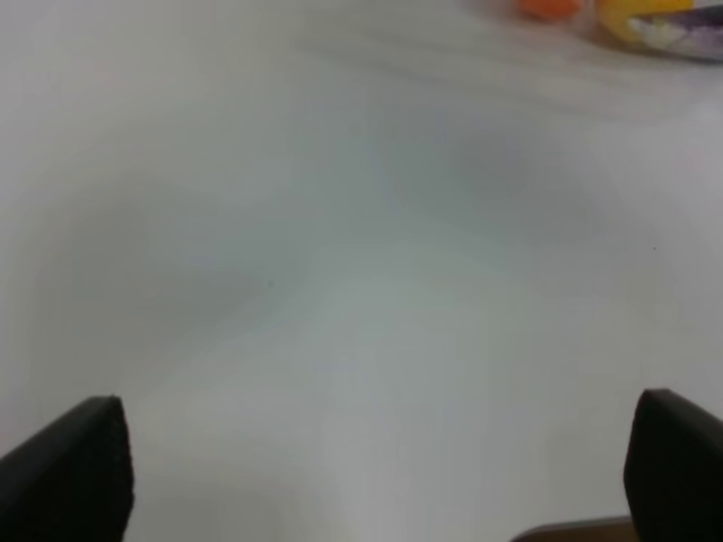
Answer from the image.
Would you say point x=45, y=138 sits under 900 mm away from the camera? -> yes
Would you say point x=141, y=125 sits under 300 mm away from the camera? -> no
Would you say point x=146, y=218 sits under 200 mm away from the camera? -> no
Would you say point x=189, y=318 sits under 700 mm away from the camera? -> yes
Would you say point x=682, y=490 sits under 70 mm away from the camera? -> no
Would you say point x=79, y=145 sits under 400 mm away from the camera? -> no
